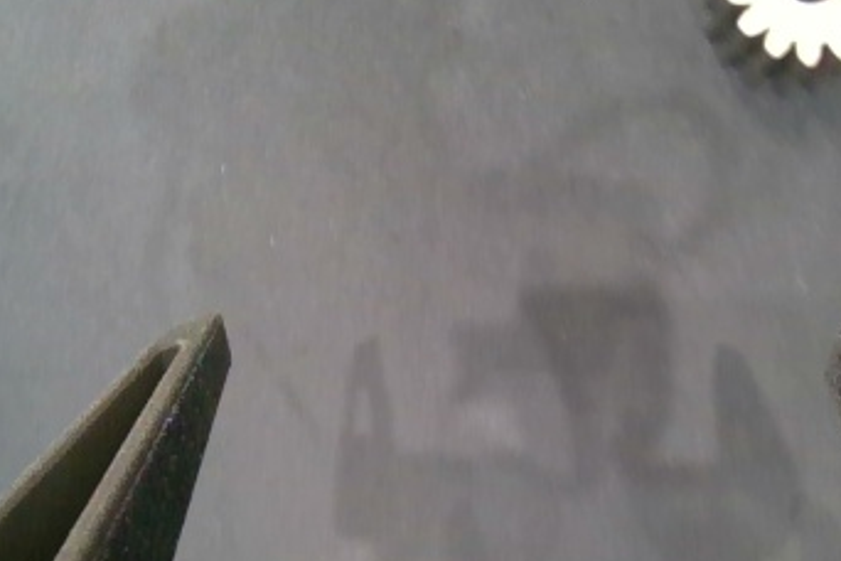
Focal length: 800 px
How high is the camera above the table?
The camera is 22.8 cm above the table.

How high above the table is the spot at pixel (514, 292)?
The spot at pixel (514, 292) is 0.0 cm above the table.

